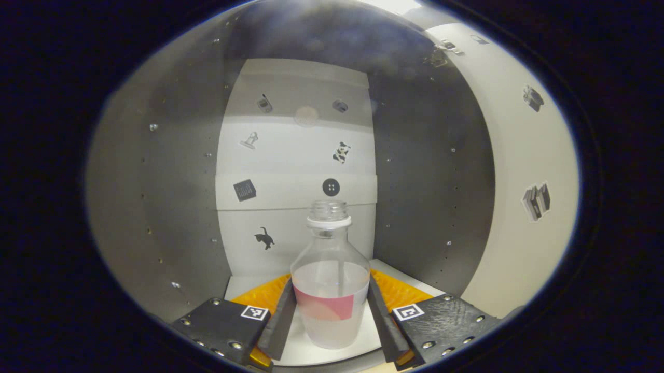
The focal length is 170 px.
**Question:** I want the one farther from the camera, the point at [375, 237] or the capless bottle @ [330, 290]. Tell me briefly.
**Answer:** The point at [375, 237].

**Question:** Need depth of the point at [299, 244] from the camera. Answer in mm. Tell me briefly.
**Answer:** Estimated at 337 millimetres.

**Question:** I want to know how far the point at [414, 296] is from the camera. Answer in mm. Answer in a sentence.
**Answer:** I'd say 79 millimetres.

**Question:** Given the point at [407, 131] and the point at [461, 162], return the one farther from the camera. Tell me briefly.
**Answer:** The point at [407, 131].

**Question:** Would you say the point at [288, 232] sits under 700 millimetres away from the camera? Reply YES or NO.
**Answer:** YES.

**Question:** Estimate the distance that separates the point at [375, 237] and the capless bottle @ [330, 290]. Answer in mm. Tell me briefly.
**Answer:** Straight line: 335 millimetres.

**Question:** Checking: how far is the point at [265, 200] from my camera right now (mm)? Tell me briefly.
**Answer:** About 311 millimetres.

